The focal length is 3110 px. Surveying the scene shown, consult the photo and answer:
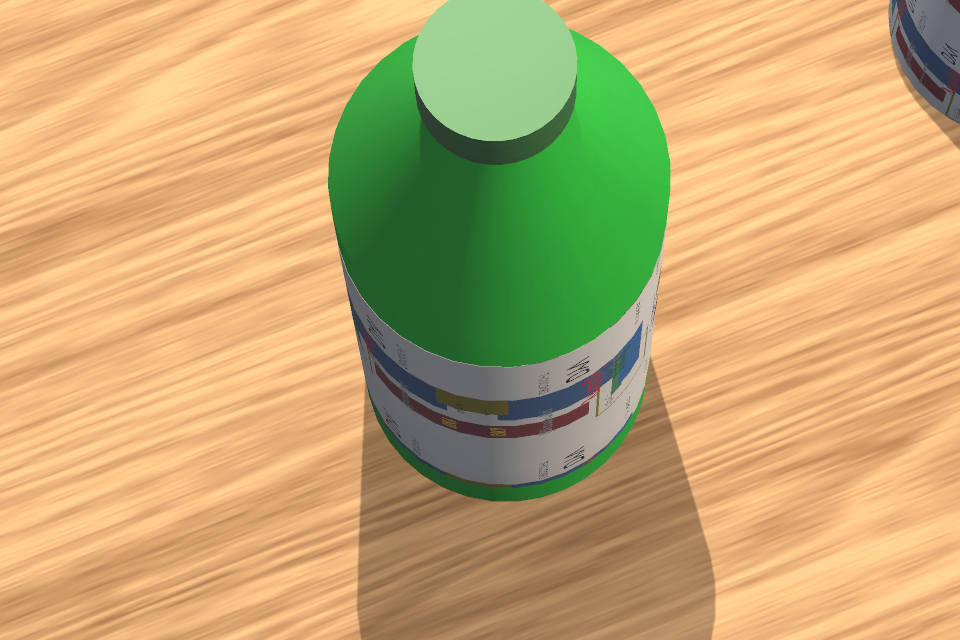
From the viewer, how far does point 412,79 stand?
599mm

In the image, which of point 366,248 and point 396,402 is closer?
point 366,248

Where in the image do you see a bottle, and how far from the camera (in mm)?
(502, 247), 596 mm

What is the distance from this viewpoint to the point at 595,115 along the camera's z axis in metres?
0.596

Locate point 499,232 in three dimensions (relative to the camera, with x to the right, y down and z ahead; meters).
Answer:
(0.004, -0.017, 0.593)

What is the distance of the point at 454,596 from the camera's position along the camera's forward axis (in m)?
0.745

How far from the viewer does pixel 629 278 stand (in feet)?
2.024

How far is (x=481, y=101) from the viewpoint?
1.846 feet

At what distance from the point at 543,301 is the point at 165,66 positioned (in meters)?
0.208

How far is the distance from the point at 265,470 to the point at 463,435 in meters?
0.079

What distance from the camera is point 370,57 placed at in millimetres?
784

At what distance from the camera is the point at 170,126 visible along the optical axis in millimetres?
780

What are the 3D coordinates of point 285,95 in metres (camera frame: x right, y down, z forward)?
(-0.049, -0.056, 0.782)

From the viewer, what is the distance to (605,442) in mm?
732

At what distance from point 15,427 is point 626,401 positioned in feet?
0.503

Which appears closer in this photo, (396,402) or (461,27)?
(461,27)

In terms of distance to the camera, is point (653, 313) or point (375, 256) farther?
point (653, 313)

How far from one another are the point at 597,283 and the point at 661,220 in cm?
2.0
